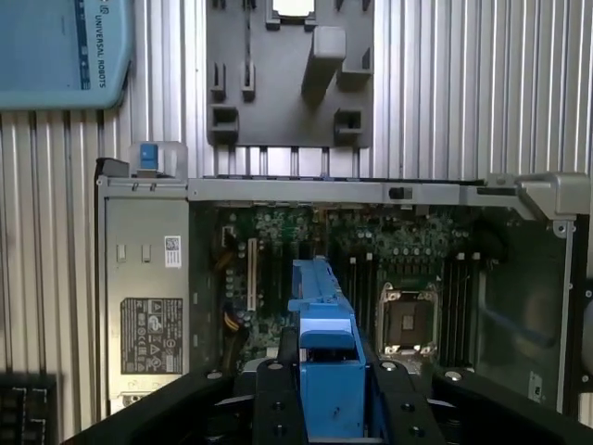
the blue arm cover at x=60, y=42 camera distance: 405 millimeters
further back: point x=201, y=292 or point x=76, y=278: point x=76, y=278
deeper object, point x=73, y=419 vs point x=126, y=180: point x=73, y=419
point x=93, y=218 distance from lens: 453 millimeters
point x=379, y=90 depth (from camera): 463 millimeters
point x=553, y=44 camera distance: 475 millimeters
